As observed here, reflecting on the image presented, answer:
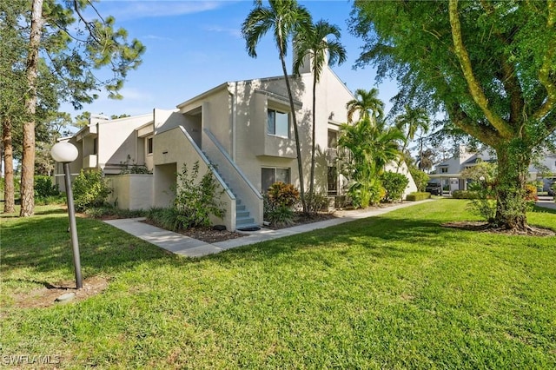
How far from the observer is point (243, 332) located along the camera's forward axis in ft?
11.5

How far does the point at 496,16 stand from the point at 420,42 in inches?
74.1

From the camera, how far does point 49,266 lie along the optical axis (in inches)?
239

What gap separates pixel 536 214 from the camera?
13.2 meters

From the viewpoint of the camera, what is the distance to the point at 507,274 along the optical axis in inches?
213

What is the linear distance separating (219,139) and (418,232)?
31.3ft

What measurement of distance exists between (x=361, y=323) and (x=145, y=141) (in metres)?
20.3

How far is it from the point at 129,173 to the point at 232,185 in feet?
28.4

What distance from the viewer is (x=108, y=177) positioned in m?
16.8

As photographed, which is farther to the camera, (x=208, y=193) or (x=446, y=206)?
(x=446, y=206)

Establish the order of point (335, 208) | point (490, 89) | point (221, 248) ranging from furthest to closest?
point (335, 208)
point (490, 89)
point (221, 248)

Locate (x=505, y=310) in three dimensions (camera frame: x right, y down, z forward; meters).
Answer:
(3.41, 1.89, 4.00)

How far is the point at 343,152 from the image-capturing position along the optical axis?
18422 mm

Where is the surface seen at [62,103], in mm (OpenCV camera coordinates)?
(-10658, -4010, 13133)

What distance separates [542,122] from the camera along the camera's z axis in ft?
27.7

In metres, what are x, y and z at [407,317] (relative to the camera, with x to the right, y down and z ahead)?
(1.86, 1.90, 3.81)

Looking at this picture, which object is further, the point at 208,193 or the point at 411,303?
the point at 208,193

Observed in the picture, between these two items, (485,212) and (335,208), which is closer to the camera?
(485,212)

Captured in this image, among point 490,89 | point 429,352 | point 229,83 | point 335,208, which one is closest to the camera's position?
point 429,352

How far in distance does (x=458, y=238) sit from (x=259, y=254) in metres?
6.37

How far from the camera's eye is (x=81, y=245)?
7.89 meters

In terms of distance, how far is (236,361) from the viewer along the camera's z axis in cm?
299

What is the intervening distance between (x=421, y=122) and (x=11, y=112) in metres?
27.2
